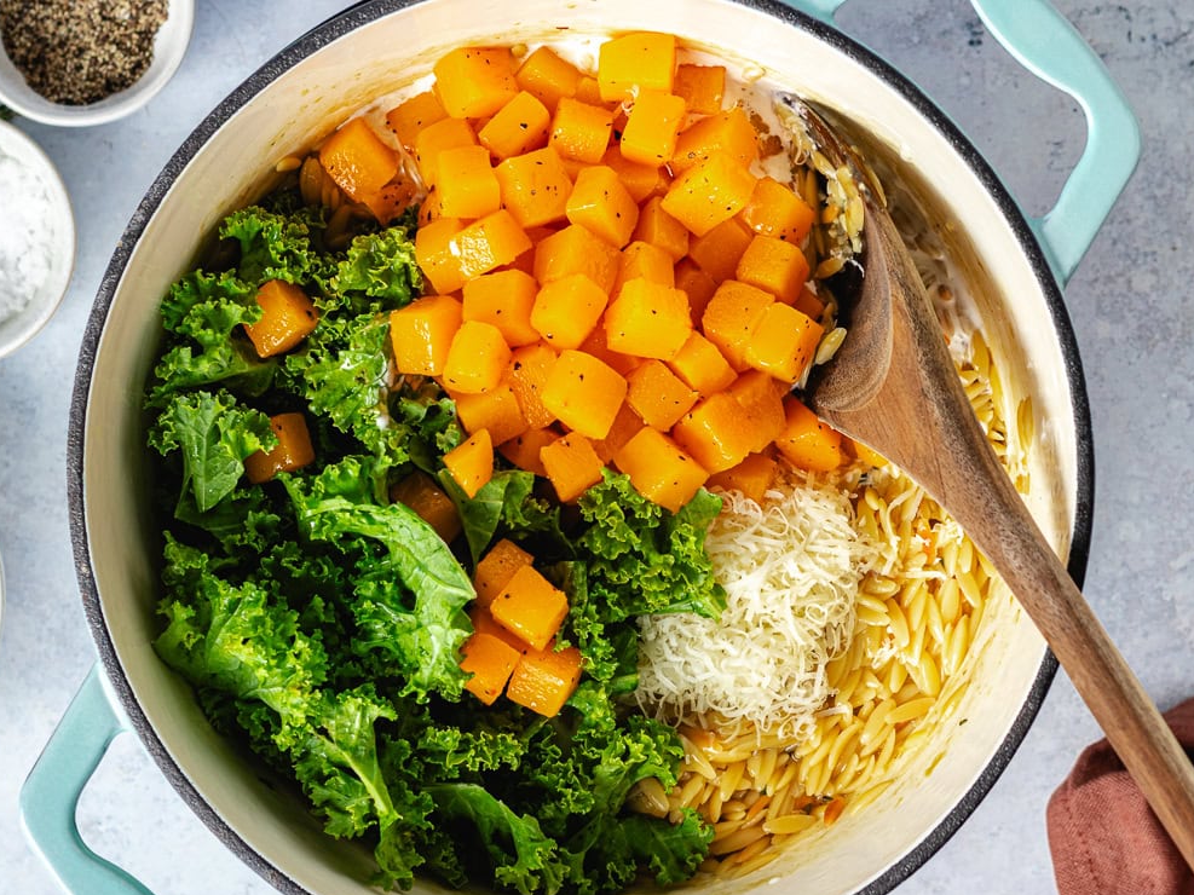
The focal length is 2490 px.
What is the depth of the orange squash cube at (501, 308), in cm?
70.0
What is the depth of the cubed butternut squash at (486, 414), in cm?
70.8
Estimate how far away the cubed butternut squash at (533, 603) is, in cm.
69.9
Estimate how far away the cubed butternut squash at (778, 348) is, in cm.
70.6
